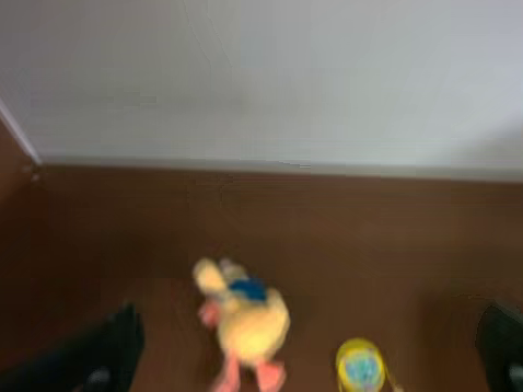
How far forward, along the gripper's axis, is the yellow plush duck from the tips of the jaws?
22.0 centimetres
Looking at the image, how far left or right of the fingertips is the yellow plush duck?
left 7.5 centimetres
